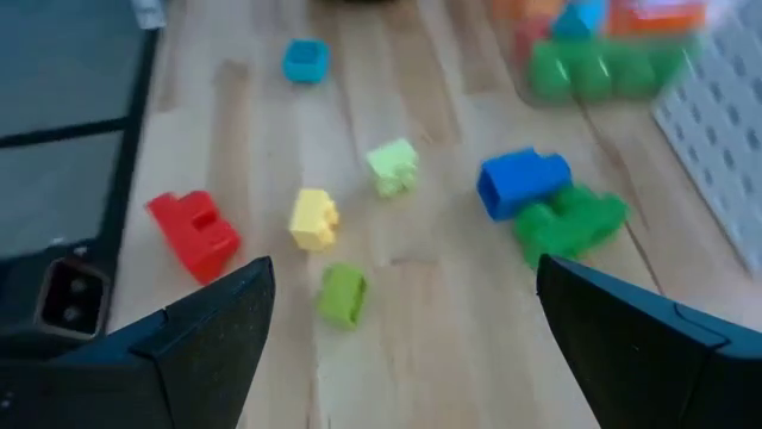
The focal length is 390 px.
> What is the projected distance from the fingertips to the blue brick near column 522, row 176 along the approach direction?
Roughly 15.4 centimeters ahead of the tips.
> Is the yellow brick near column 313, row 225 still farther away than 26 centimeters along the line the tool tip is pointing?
No.
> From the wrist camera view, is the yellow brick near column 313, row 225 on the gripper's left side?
Yes.
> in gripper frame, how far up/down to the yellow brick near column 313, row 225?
The gripper should go 4.1 centimeters down.
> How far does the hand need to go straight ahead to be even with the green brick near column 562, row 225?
Still 12.4 centimeters.
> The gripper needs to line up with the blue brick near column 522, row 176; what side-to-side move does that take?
8.4 centimeters to the right, approximately.
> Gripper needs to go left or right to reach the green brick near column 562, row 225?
The answer is right.
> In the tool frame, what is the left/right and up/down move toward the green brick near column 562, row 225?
The gripper should go 10.2 centimeters to the right and 3.6 centimeters down.
